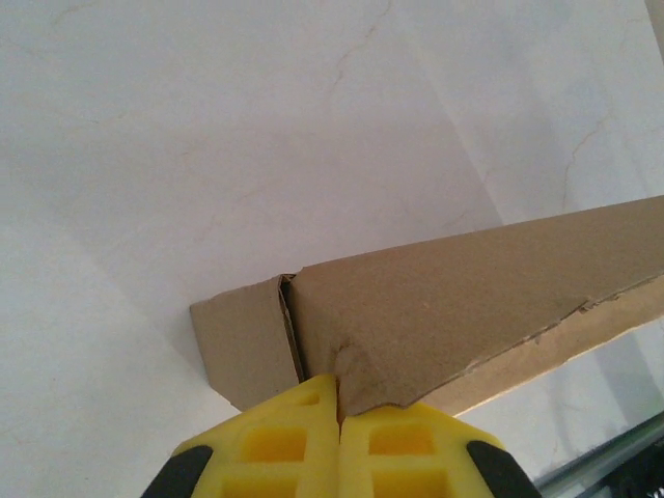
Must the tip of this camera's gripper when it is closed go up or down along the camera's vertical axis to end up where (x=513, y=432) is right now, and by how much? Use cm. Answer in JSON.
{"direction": "down", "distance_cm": 11.5}

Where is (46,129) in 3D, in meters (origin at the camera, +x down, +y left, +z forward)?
(-0.067, 0.160, 0.226)

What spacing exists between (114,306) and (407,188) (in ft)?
0.737

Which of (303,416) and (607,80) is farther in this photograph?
(607,80)

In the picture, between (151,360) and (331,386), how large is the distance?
0.580 ft

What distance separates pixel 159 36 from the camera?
26.4 centimetres

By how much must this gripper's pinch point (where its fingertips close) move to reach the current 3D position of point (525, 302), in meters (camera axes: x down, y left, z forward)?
(-0.022, -0.045, 0.004)

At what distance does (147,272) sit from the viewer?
235 millimetres

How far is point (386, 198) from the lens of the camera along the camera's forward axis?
319 mm

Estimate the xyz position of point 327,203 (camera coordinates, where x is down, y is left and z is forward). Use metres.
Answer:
(-0.032, 0.004, 0.295)

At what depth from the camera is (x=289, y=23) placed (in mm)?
311

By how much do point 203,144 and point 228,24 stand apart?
0.096 m

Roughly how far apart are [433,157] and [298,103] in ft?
0.409

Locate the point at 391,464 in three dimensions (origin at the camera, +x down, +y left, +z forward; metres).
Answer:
(0.031, -0.009, 0.059)

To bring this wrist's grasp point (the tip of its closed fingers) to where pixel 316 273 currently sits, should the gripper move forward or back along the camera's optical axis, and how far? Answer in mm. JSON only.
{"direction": "forward", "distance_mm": 23}

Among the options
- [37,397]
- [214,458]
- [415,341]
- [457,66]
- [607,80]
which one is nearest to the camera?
[214,458]

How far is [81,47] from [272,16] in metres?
0.134

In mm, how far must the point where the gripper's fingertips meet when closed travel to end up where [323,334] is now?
16

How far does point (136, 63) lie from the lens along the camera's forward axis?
0.833ft

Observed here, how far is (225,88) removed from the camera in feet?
0.910

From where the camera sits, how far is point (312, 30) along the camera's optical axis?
31.8 centimetres

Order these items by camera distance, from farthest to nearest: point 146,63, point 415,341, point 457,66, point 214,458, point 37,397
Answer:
point 457,66 > point 146,63 > point 37,397 > point 415,341 > point 214,458

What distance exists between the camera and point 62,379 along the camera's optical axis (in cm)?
20.8

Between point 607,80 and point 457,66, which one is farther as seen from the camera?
point 607,80

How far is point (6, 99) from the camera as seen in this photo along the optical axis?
220 millimetres

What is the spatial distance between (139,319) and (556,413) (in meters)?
0.347

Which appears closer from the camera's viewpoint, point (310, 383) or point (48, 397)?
point (310, 383)
